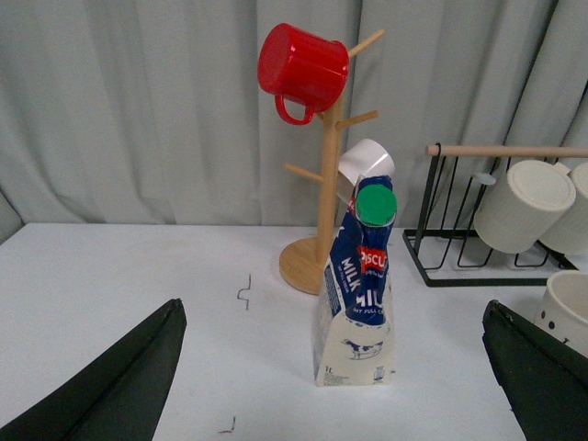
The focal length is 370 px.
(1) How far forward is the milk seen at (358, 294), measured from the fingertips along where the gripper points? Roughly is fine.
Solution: Estimated 5 inches.
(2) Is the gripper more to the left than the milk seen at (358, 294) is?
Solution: yes
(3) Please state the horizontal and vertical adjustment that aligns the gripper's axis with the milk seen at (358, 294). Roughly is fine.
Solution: Move 1 inch to the right and 4 inches down.
